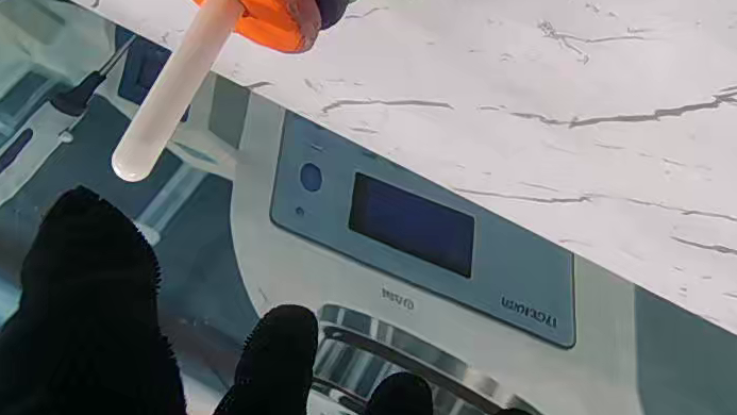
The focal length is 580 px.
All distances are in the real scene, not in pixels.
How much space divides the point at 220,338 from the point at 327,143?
22.3 cm

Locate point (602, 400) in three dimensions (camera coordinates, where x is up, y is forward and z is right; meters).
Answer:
(-0.166, 0.497, 0.201)

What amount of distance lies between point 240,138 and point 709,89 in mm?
499

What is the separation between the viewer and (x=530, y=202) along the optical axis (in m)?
0.317

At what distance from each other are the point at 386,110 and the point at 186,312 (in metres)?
0.325

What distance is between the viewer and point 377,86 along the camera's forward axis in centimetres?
28.5

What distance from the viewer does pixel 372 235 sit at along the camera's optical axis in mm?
570

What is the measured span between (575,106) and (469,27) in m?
0.047

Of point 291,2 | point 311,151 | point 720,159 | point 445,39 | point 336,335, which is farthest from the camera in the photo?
point 311,151

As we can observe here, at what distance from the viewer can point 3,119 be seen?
0.621m

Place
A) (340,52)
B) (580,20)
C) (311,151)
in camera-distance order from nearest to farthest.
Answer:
(580,20) < (340,52) < (311,151)

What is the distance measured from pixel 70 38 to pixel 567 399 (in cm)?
64.2

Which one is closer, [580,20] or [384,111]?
[580,20]

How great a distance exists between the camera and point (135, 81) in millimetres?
631

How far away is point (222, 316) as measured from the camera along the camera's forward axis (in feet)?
1.749

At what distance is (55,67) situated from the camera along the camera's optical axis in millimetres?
643

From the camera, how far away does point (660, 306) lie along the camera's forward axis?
20.59 inches

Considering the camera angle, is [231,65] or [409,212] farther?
[409,212]

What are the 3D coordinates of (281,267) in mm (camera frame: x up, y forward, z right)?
(-58, 557, -85)

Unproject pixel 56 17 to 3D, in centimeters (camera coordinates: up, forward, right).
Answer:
(21.8, 66.8, -35.9)

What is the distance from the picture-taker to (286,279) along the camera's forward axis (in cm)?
55.2

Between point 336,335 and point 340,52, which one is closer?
point 340,52

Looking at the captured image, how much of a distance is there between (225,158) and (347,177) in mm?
127
